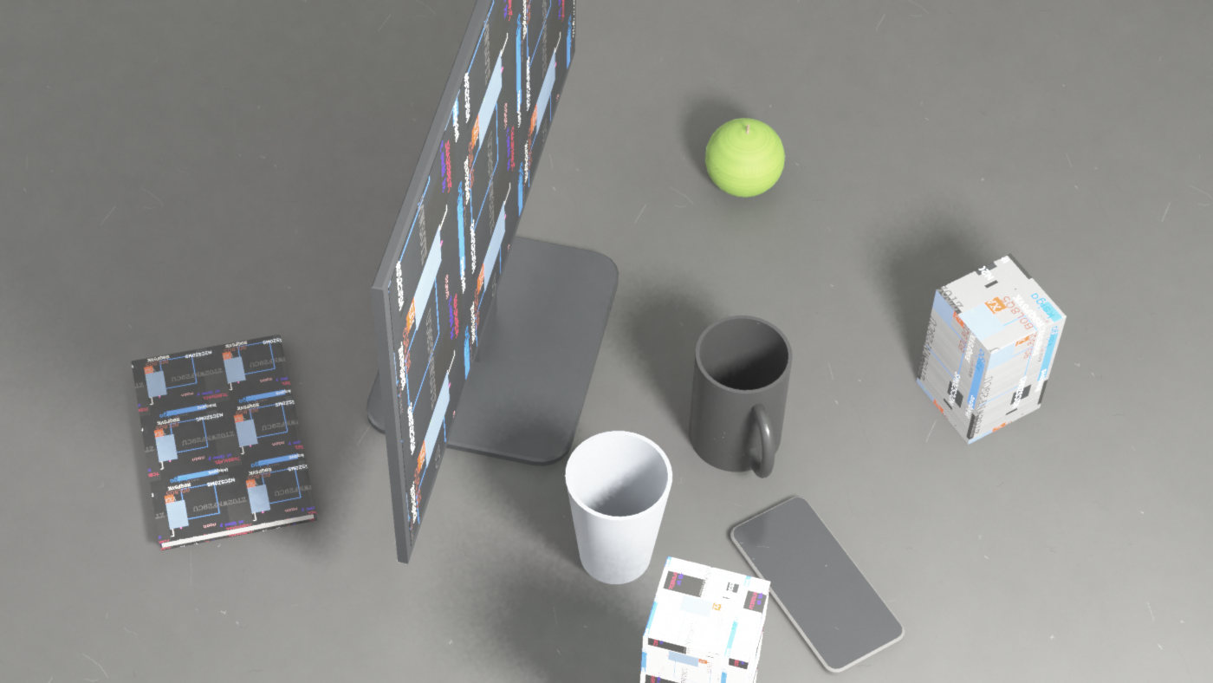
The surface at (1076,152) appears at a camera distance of 209 centimeters.
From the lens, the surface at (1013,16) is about 219 centimeters away.
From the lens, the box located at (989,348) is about 181 centimeters away.
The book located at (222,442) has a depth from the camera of 188 centimeters.
